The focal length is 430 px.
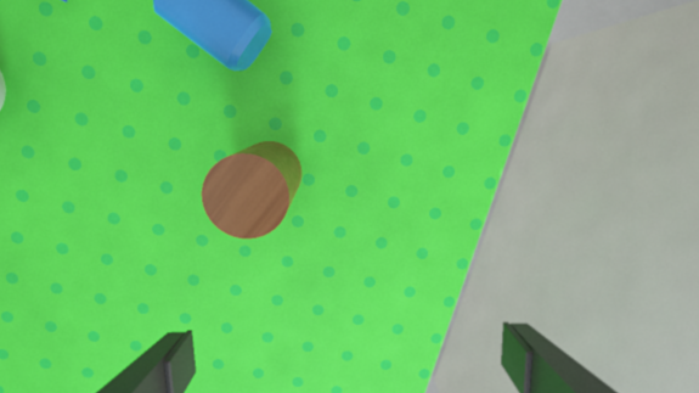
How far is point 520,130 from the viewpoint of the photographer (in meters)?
0.834

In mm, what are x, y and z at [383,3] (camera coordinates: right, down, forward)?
(14, -81, 183)

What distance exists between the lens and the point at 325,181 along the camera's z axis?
197 mm

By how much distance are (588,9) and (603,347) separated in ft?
2.022

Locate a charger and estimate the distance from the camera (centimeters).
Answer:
[214, 20], 15.4 centimeters

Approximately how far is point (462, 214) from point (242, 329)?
0.119m

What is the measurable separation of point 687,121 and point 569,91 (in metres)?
0.263

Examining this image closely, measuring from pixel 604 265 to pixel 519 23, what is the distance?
429 millimetres

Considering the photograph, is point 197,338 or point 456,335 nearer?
point 197,338

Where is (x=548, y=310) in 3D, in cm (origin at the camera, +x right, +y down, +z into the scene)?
(27.5, 15.8, 59.7)

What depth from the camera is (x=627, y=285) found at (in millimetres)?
470

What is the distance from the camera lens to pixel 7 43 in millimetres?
181

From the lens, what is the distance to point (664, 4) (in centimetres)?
79.7

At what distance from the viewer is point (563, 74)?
73.3cm

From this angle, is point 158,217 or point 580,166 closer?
point 158,217

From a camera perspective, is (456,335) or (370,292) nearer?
(370,292)

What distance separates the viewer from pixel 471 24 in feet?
0.609

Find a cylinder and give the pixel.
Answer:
(252, 189)

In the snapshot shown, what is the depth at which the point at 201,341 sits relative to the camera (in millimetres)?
210
